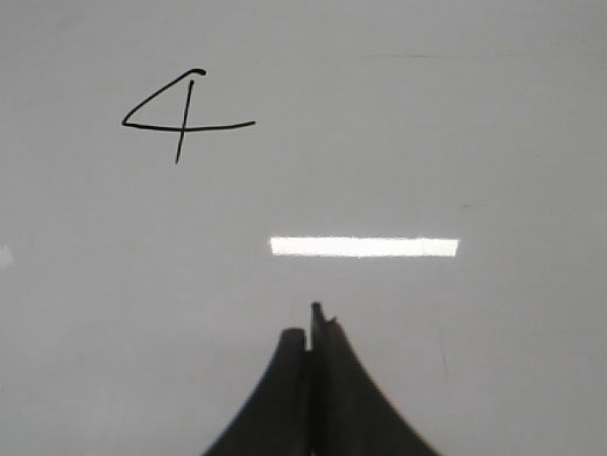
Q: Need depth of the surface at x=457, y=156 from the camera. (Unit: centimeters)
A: around 35.6 cm
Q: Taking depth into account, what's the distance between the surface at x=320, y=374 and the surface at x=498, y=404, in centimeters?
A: around 27.3 cm
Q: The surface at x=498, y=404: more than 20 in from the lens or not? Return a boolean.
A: false
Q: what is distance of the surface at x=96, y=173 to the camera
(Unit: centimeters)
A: around 37.1 cm
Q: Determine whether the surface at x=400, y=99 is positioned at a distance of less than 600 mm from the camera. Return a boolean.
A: true
